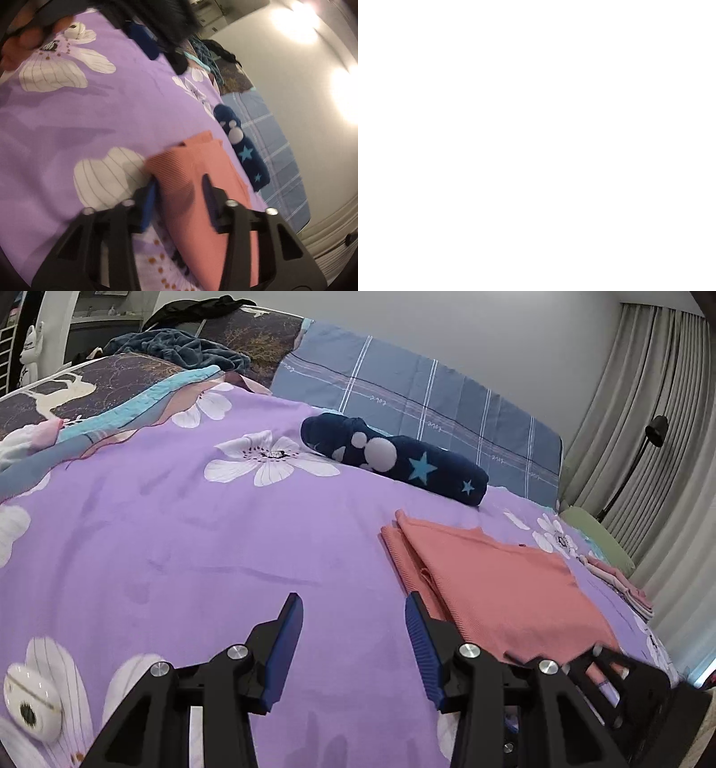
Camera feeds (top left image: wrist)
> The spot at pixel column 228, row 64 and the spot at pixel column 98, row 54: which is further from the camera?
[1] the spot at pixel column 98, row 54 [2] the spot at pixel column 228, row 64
2
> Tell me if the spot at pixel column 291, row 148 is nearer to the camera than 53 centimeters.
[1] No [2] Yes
1
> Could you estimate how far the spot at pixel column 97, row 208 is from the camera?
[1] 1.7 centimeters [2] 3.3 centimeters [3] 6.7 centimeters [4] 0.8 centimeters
3
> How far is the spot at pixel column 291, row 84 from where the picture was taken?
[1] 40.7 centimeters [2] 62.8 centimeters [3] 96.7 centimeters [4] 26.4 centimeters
3
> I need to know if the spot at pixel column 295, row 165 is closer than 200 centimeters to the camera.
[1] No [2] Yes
2
